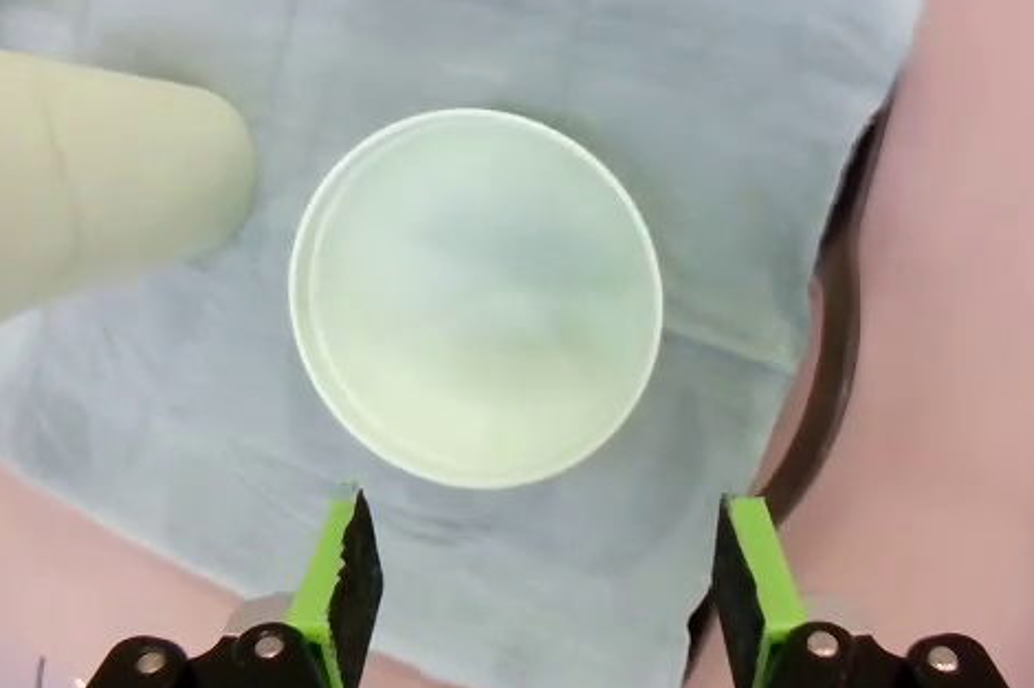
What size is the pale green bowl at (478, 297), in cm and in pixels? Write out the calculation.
Real size ~ 11.3 cm
Edge pixels: (476, 108), (476, 489)
Size in the image = 489 - 108 = 381 px
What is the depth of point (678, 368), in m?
0.270
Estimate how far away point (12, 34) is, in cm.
30.0
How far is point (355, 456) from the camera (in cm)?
30.7
